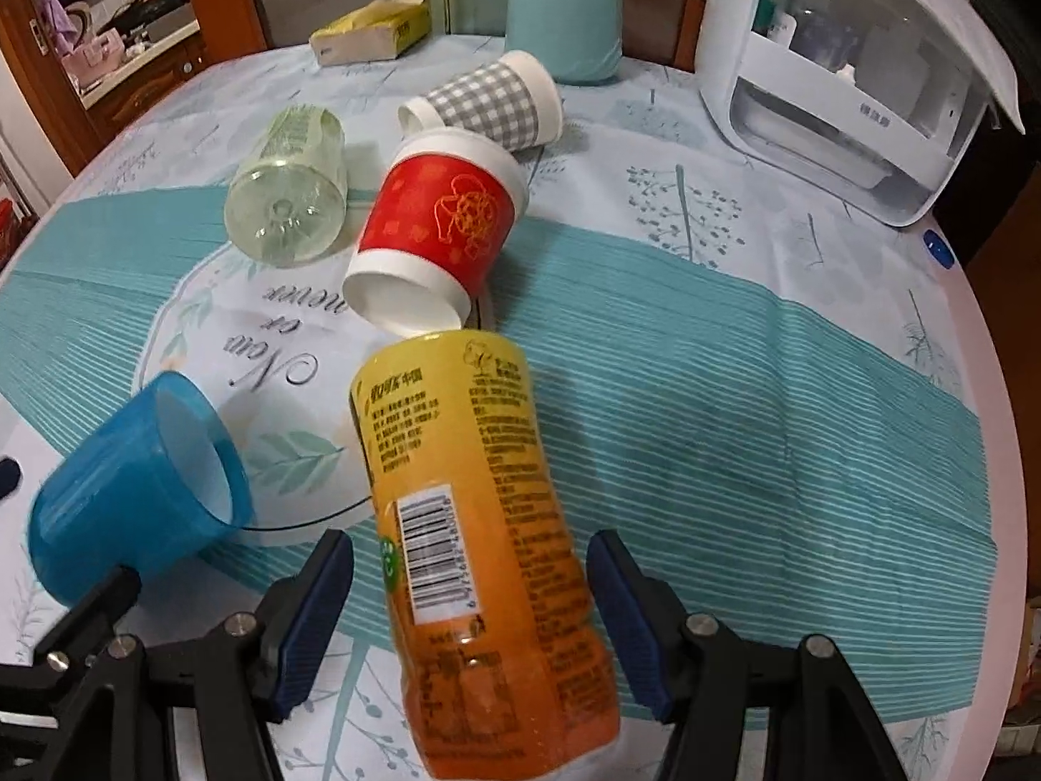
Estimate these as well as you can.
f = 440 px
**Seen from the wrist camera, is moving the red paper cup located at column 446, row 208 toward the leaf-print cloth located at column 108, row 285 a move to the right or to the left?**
left

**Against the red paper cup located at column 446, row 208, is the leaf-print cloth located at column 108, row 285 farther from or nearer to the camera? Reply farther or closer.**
farther

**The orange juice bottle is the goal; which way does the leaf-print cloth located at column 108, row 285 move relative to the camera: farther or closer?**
closer

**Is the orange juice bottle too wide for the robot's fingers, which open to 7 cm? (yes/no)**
no

